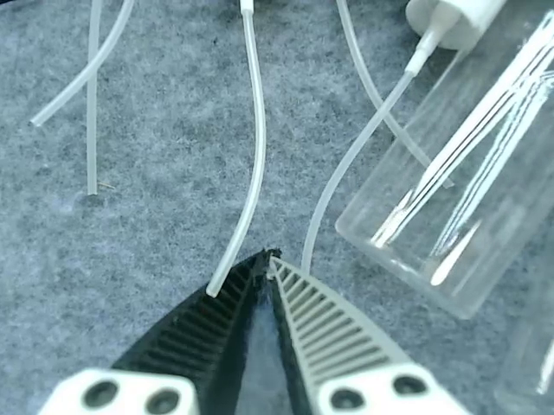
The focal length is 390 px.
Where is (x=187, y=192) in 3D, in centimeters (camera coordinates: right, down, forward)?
(-3.2, -0.5, 13.8)

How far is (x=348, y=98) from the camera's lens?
13.3 cm

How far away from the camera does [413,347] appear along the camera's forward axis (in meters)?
0.128

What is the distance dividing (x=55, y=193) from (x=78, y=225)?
1.5 centimetres

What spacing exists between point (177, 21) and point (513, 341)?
15.7 centimetres

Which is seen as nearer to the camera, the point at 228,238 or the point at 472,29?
the point at 472,29

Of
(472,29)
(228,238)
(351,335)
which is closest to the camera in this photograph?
(351,335)

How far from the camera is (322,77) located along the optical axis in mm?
134

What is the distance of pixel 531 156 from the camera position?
0.407 feet

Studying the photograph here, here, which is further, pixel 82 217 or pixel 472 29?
pixel 82 217

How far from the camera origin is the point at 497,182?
0.125m

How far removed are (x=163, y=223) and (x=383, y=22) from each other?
0.336 feet

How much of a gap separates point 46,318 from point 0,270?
0.026 meters

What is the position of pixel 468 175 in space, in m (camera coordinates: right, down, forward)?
(0.062, -0.011, 0.127)

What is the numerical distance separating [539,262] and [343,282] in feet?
0.203

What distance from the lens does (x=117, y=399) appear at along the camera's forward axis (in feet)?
0.232

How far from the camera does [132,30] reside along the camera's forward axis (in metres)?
0.143

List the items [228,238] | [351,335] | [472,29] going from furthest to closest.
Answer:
[228,238] > [472,29] > [351,335]

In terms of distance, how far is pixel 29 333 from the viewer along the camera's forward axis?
0.472 ft

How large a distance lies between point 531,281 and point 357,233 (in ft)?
0.184

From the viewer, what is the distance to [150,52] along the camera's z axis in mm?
141

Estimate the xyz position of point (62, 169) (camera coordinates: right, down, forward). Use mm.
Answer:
(-79, -14, 144)

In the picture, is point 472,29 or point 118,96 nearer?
point 472,29
